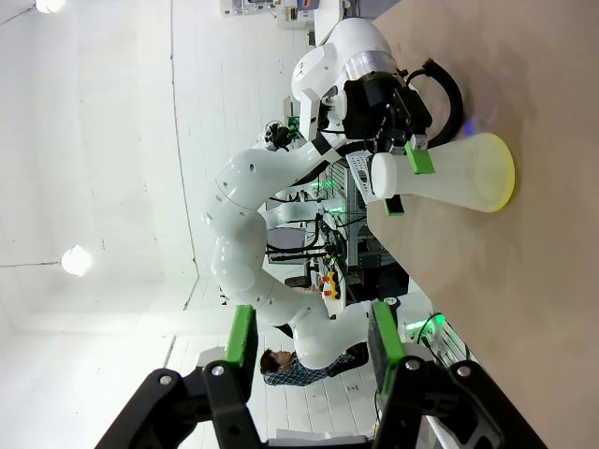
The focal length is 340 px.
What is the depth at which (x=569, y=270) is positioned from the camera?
27.4 cm

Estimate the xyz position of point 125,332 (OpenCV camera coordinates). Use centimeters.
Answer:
(-208.1, 120.9, 350.6)

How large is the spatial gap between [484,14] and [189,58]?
165.50 inches

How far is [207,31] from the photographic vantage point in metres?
3.65

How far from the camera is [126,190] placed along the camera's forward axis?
4.07 m

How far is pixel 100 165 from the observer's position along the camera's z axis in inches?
152.68

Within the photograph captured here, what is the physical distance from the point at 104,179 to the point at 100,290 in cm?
161.2

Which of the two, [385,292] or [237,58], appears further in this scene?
[237,58]

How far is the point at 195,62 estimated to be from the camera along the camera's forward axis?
375.2cm

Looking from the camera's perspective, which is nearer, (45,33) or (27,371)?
(27,371)

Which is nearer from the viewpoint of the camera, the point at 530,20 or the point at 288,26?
the point at 530,20

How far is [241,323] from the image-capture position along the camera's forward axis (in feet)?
0.41

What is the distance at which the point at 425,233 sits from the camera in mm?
632

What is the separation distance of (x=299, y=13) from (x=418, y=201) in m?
3.85

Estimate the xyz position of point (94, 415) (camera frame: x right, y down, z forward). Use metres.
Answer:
(-1.906, 1.701, 2.353)

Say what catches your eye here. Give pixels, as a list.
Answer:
- flask (463, 173)

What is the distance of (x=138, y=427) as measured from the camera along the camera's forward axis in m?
0.07

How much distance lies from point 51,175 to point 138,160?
4.410ft
